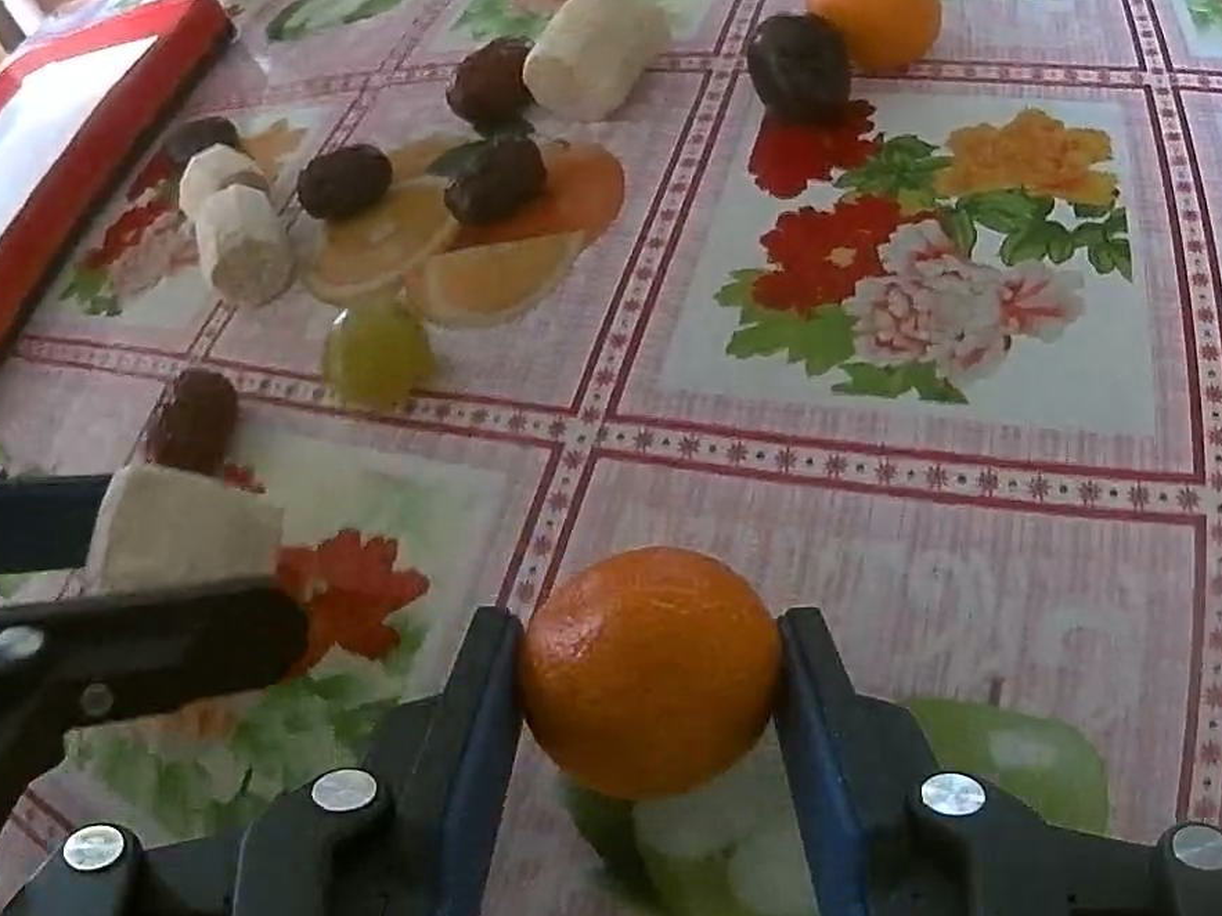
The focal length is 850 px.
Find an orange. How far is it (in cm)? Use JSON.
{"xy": [656, 653], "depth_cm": 10.0}
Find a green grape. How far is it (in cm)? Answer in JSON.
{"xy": [379, 360], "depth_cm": 17.4}
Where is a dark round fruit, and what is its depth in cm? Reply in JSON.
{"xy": [795, 54], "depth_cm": 18.8}
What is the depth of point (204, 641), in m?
0.11
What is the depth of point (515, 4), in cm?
27.1
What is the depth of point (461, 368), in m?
0.18
